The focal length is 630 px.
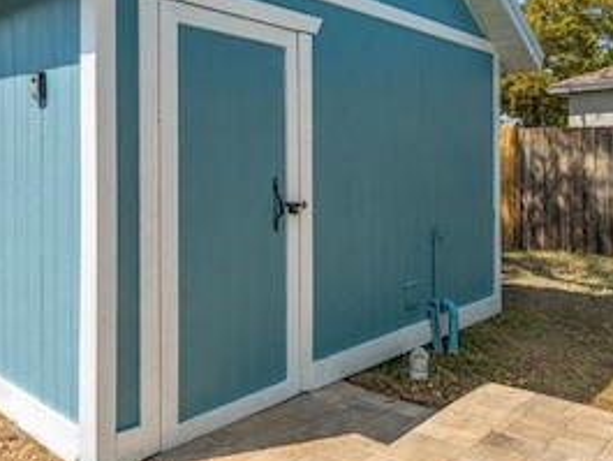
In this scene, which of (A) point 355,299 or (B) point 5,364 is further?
(A) point 355,299

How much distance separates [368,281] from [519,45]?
3.16 m

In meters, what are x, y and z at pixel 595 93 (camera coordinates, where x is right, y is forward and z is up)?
(5.45, 12.34, 2.66)

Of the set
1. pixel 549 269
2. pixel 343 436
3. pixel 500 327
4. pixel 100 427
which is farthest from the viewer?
pixel 549 269

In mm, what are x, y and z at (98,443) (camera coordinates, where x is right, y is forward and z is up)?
(-950, 2861, -950)

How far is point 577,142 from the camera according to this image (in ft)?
31.7

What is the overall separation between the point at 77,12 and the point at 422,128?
312cm

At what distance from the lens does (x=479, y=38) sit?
6009 mm

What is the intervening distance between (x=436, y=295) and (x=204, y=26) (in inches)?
123

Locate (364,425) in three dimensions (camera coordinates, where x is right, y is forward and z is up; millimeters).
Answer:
(302, 3651, -1061)

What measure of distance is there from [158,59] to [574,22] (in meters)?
20.8

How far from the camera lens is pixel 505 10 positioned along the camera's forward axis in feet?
18.8

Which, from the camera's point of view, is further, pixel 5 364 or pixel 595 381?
pixel 595 381

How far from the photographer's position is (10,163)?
340 centimetres

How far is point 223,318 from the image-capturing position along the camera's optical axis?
11.4 ft

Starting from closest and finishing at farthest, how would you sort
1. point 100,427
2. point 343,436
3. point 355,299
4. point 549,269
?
point 100,427
point 343,436
point 355,299
point 549,269

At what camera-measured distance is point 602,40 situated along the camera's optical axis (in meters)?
21.4

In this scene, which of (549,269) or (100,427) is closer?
(100,427)

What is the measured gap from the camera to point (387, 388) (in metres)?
4.30

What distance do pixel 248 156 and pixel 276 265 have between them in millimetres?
683

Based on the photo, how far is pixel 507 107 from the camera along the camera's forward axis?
2186cm

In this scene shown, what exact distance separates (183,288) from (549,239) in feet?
26.6

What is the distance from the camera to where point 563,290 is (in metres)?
7.63
